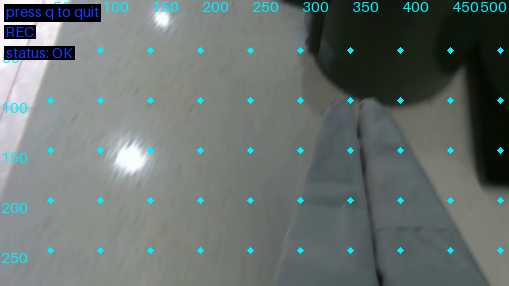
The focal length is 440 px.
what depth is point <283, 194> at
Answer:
0.335 m
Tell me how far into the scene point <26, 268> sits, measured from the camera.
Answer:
0.329 m
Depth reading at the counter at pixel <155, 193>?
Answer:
0.343 m
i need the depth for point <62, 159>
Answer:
0.359 m
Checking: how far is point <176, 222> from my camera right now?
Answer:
0.332 m
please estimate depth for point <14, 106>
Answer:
1.433 m
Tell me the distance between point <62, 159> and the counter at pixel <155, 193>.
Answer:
0.079 m
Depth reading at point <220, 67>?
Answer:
0.382 m
